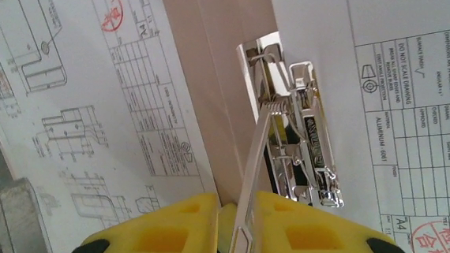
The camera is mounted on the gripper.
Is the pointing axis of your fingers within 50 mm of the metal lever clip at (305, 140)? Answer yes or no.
yes
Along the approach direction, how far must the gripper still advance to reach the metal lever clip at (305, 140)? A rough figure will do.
2 in from the fingertips.
